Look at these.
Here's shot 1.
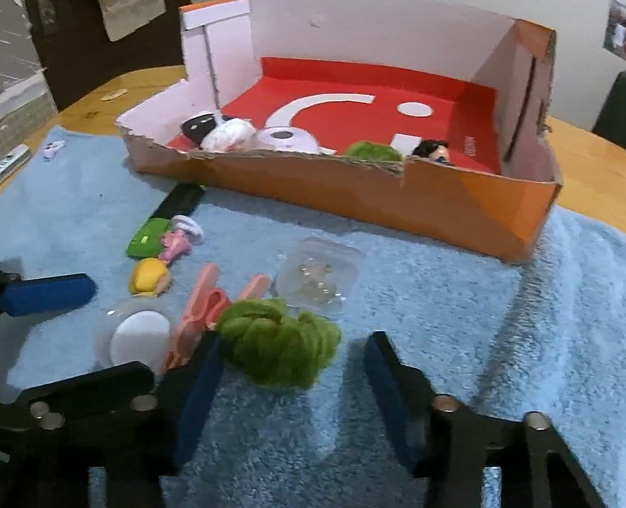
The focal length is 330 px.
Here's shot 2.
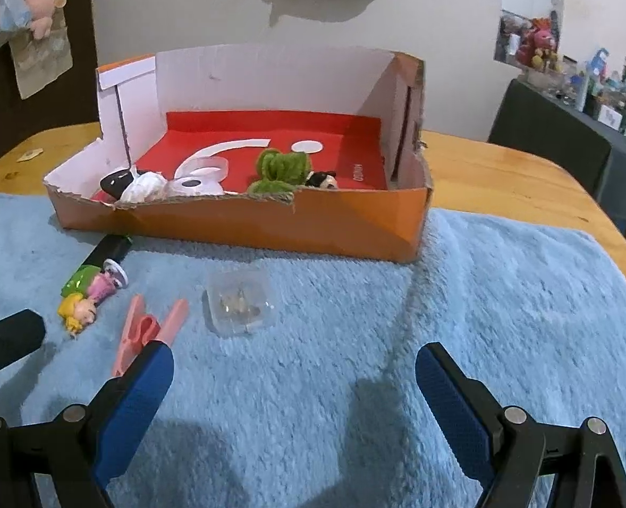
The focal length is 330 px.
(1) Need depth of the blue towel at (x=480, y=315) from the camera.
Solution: ~17.0cm.
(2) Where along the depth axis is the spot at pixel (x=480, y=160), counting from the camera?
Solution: ~36.2cm.
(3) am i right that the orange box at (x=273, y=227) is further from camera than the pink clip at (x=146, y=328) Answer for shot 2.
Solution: Yes.
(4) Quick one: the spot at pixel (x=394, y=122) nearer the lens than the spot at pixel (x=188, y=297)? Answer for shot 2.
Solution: No.
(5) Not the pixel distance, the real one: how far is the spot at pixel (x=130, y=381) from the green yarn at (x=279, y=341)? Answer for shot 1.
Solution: ~5.9cm.
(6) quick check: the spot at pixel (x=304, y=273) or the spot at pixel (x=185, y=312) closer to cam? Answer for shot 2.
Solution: The spot at pixel (x=185, y=312).
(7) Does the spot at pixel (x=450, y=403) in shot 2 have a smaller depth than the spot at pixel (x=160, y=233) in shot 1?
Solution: Yes.
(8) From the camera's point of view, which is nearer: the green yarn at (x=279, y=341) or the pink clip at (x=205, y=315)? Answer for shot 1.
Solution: The green yarn.
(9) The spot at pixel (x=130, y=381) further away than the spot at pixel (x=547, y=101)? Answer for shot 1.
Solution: No.
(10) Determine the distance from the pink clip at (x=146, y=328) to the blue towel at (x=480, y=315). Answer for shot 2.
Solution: ~18.2cm.
